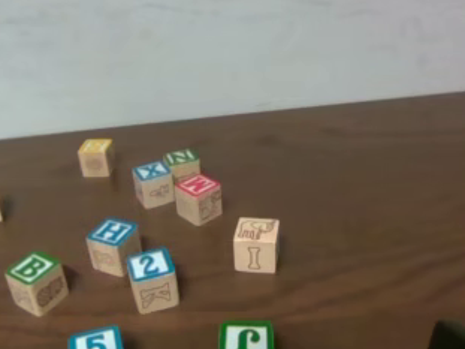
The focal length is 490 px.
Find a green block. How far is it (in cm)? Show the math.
Location: (245, 339)
Opposite edges: (220, 342), (272, 342)
Span in pixels = 272 - 220 = 52 px
Physical span ≈ 2.9 cm
Distance from the camera = focal length × physical span / span in pixels = 490 × 2.9 / 52 = 27.3 cm
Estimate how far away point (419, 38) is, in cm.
57.8
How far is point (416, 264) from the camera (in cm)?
35.2
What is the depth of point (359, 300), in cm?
32.8
